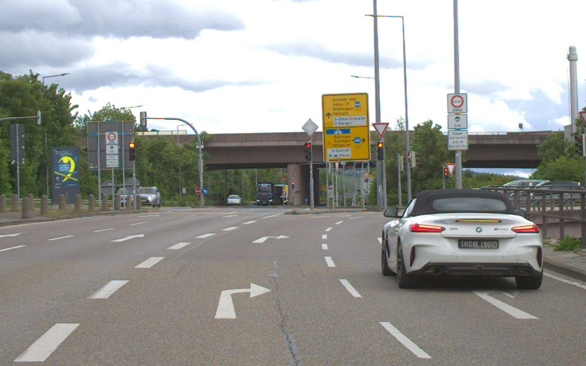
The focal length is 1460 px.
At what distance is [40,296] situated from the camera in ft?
58.6

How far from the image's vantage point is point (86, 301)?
56.7 feet

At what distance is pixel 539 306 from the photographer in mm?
17062

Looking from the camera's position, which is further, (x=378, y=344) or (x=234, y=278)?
(x=234, y=278)

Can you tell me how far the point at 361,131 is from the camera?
7001 cm

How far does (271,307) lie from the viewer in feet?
55.1

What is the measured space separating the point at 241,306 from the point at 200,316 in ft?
3.71

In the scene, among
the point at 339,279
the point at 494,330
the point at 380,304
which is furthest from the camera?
the point at 339,279

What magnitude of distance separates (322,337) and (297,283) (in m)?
6.60

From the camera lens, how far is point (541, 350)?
12.7 m

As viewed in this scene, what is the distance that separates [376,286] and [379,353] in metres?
7.44

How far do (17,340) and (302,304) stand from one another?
4622 mm

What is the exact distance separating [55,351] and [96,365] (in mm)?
1028

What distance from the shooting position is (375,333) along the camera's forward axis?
14024 mm

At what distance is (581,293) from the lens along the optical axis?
62.3 feet

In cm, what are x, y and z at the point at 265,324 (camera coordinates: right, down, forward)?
(-28, 143, 1484)

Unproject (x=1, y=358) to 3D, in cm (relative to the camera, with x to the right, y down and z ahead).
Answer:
(-240, 143, 1198)

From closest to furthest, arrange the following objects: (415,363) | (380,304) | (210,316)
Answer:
(415,363) → (210,316) → (380,304)

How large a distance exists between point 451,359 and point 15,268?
12628 mm

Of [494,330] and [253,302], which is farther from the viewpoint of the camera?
[253,302]

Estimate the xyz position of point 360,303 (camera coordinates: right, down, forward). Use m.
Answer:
(0.80, 1.42, 17.31)

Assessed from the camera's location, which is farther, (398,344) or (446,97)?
(446,97)

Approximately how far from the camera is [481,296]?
60.3 ft
